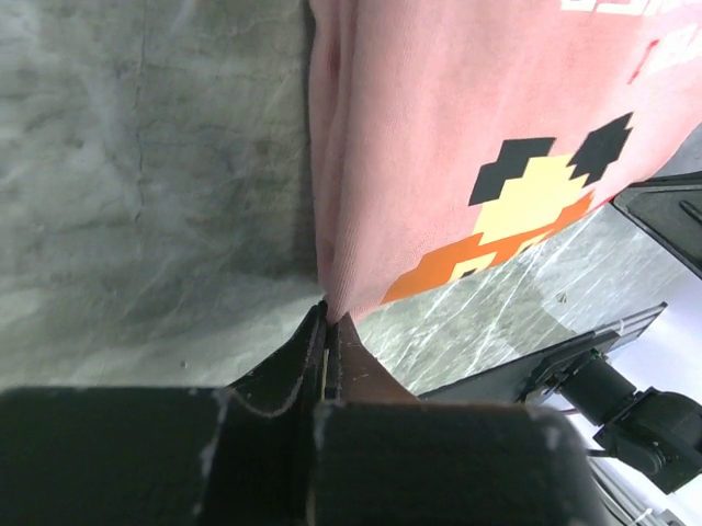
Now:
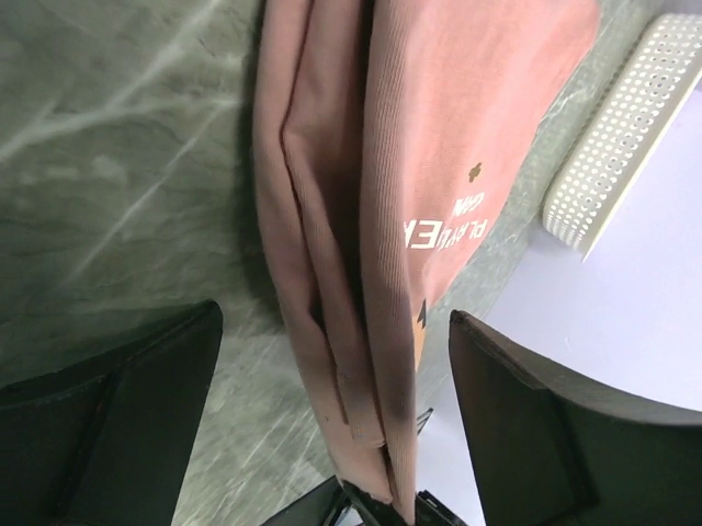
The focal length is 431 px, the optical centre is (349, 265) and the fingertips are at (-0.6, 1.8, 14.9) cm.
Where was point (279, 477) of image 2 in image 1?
[468, 338]
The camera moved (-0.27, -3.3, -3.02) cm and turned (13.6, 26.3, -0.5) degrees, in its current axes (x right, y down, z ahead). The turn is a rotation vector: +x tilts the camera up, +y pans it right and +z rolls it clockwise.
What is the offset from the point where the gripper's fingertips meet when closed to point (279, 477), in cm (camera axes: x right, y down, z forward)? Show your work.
In image 1: (468, 338)
Lens distortion: small
With the camera's turn undone = (468, 338) rotated by (-13.6, -26.3, 0.5) degrees = (265, 449)
Shift in y = 449 − 477 = -28 px
Pixels from centre = 449 − 265 = 184 px
Depth = (focal length × move down − pixels from centre × move ahead) / shift = (431 × (-3.3) − 184 × (-3.02)) / (-28) = (-1422.3 − (-555.68)) / (-28) = -866.62 / (-28) = 31.0 cm
Right of the camera = (x − centre x) × depth / focal length = (279 − 349) × 31.0 / 431 = -5.0 cm
Down from the camera = (y − centre y) × depth / focal length = (477 − 265) × 31.0 / 431 = 15.2 cm
Offset = (right, down, depth) − fingertips = (-5.0, 15.2, 31.0) − (-0.6, 1.8, 14.9) = (-4.4, 13.4, 16.1) cm
If I closed now, would that point be between the fingertips? no
